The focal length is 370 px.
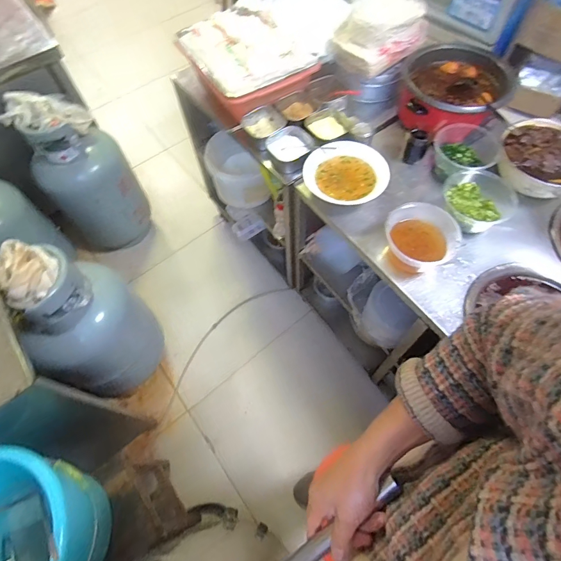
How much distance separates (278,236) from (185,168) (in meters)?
1.03

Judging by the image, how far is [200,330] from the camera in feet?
5.06

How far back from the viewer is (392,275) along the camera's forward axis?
775 mm

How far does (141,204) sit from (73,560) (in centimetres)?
126.2

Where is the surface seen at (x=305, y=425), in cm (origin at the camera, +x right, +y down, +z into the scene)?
(8.7, 49.9, 137.9)

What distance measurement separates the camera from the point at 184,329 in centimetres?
150.8

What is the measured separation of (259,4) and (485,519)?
131.6 cm

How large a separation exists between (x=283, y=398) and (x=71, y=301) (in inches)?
31.80

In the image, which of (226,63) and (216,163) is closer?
(226,63)

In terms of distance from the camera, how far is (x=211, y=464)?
1.30 m

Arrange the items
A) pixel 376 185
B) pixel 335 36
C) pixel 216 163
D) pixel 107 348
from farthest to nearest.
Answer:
pixel 216 163, pixel 107 348, pixel 335 36, pixel 376 185

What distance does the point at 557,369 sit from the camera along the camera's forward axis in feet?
0.60

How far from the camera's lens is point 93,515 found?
0.76 m

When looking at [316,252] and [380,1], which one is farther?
[316,252]

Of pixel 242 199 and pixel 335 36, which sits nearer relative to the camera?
pixel 335 36

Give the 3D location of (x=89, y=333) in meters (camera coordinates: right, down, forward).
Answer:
(-0.527, 0.140, 1.031)

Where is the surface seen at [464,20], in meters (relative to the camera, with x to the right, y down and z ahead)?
(0.977, -1.383, 1.814)

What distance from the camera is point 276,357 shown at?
1427 mm

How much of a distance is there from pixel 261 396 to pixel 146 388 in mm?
418

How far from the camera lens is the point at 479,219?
0.76 m

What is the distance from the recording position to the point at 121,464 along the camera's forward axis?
91.9cm

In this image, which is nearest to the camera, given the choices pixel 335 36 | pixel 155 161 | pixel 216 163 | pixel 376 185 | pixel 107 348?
pixel 376 185

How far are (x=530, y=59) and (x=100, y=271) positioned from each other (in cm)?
226.7
